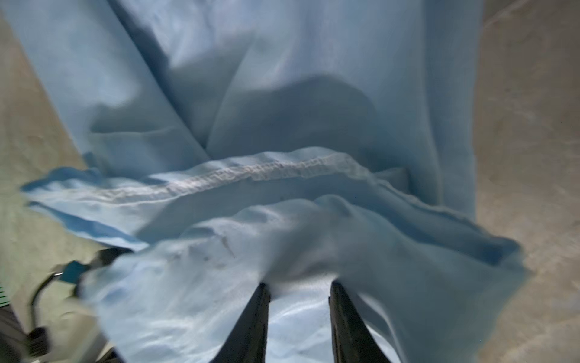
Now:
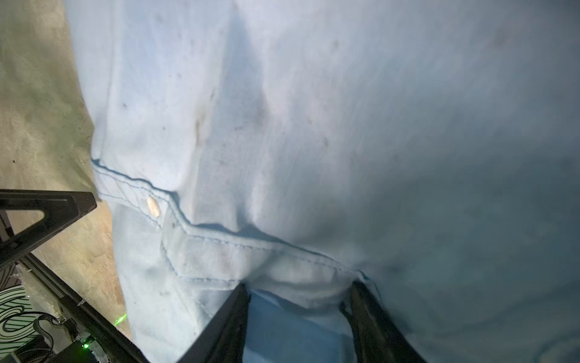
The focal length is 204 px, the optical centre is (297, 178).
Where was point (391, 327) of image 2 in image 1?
moved
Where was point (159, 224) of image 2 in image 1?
out of view
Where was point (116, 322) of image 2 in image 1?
out of view
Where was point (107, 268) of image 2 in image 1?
out of view
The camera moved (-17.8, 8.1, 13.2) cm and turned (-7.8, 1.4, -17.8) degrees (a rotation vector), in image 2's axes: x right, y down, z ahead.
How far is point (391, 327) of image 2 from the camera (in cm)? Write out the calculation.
Match in image 1: it moved, so can't triangulate
Estimated depth ≈ 6.5 cm
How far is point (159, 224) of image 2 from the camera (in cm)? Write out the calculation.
Match in image 1: out of view, so can't triangulate
Estimated depth ≈ 11.0 cm
